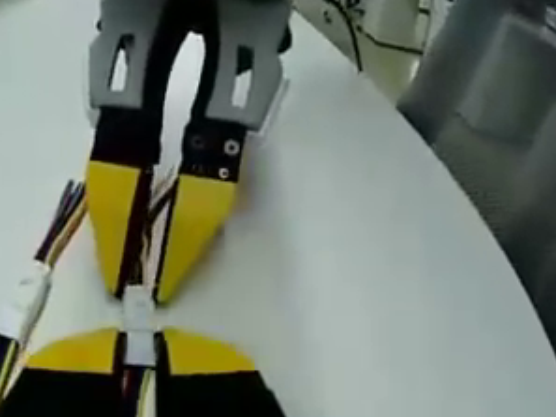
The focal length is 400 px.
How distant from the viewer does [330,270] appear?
6.96 inches

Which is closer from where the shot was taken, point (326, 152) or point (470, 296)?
point (470, 296)

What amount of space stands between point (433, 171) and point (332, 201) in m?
0.096

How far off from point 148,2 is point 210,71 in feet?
0.135

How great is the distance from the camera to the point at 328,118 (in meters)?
0.292

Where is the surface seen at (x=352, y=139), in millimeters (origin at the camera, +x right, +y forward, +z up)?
(54, 275, 46)

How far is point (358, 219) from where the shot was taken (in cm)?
20.8

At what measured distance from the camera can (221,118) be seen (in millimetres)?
145

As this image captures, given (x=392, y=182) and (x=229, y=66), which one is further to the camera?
(x=392, y=182)

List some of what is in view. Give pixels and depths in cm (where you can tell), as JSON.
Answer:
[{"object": "grey mesh chair", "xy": [543, 131]}, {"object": "white connector", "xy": [32, 292], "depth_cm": 12.8}]

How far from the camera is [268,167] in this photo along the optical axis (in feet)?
0.749

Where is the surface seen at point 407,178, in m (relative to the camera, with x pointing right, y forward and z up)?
(0.085, 0.248, 0.016)

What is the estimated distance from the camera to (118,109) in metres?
0.137

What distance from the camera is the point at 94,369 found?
0.081 meters

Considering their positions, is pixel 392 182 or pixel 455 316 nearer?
pixel 455 316

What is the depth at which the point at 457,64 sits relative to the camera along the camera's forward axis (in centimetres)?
29.2

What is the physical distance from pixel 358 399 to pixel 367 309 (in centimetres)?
4.2

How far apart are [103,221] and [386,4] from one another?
3.999 meters
